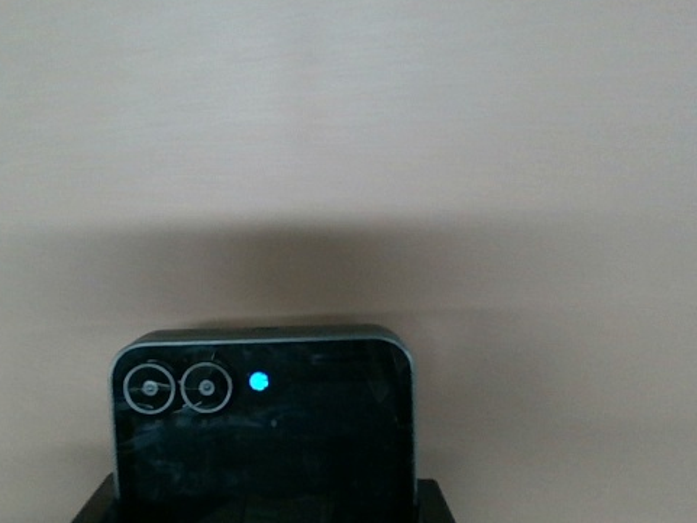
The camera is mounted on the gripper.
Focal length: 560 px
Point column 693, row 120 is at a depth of 6.9 inches.
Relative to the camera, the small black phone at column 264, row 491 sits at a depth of 5.1 inches.
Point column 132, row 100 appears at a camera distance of 6.3 inches.
